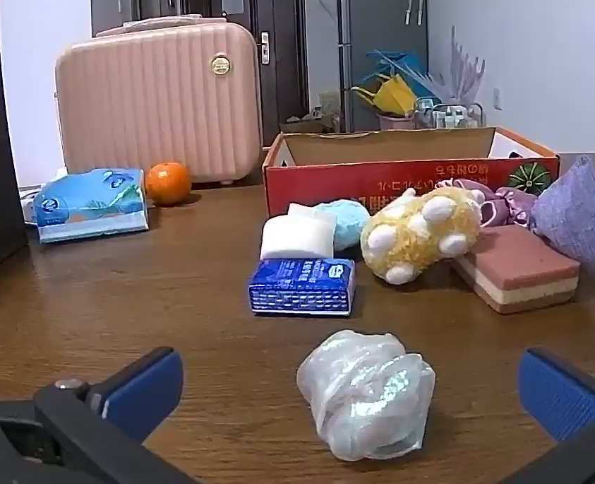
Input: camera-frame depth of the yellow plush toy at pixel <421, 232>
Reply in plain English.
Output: The depth of the yellow plush toy at pixel <421, 232> is 40.0cm.
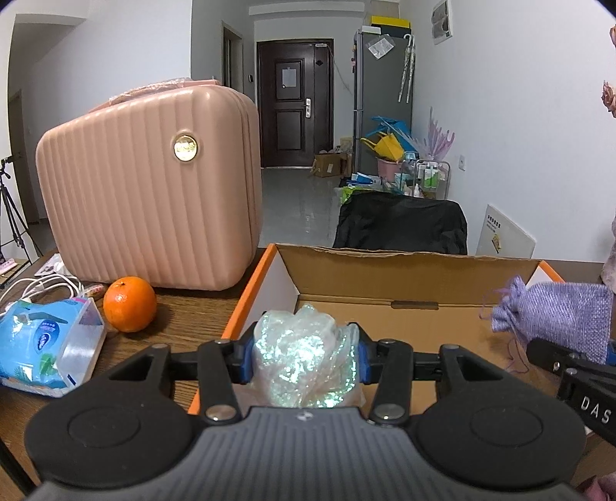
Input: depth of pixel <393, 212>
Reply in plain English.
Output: The depth of pixel <393, 212> is 106.0cm.
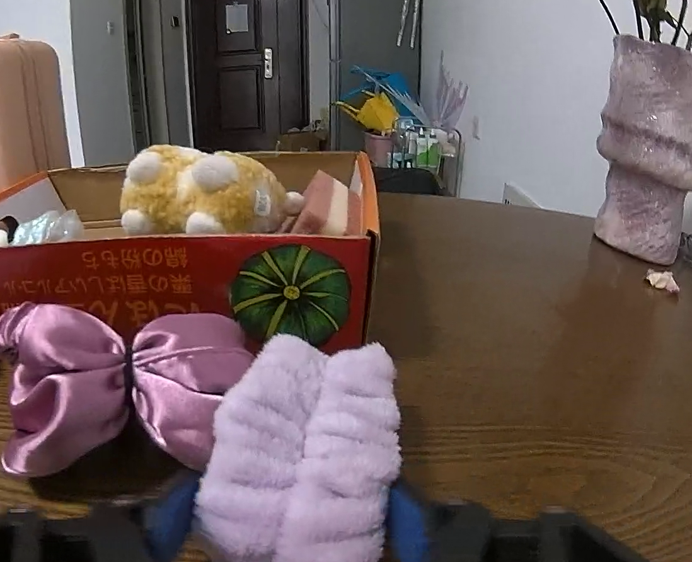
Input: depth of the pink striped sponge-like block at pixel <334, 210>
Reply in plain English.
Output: The depth of the pink striped sponge-like block at pixel <334, 210> is 25.0cm.
